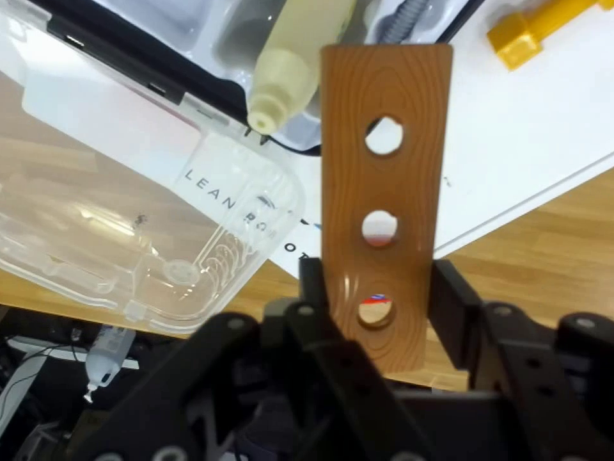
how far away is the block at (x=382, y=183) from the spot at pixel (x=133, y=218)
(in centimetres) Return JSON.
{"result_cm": 31.2}
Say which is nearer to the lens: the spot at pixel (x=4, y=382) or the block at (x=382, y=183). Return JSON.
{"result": "block at (x=382, y=183)"}
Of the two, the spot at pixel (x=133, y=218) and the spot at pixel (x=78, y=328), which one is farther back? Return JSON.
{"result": "spot at pixel (x=78, y=328)"}
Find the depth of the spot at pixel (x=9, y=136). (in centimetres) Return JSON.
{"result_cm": 35.8}
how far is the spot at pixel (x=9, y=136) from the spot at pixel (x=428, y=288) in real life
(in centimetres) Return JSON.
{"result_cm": 34.6}
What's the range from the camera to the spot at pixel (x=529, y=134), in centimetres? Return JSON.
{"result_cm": 31.3}
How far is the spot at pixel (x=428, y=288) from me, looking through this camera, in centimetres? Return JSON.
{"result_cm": 16.7}
